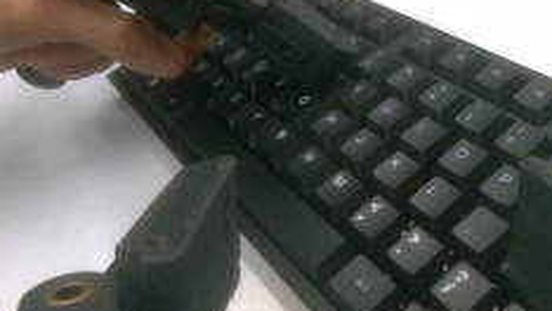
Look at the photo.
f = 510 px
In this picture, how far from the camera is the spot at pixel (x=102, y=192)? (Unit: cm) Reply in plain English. In this image, the depth of the spot at pixel (x=102, y=192) is roughly 25.1 centimetres.
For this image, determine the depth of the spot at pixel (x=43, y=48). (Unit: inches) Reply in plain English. The range from the camera to the spot at pixel (x=43, y=48) is 8.9 inches.
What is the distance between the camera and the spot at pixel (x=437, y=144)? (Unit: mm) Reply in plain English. The camera is separated from the spot at pixel (x=437, y=144) by 182 millimetres.
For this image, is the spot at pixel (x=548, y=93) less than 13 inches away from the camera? Yep
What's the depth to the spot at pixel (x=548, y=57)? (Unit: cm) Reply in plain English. From where the picture was taken, the spot at pixel (x=548, y=57) is about 22.6 centimetres away.
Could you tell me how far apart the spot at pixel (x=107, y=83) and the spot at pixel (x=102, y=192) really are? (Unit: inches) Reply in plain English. Taking depth into account, the spot at pixel (x=107, y=83) and the spot at pixel (x=102, y=192) are 3.6 inches apart.
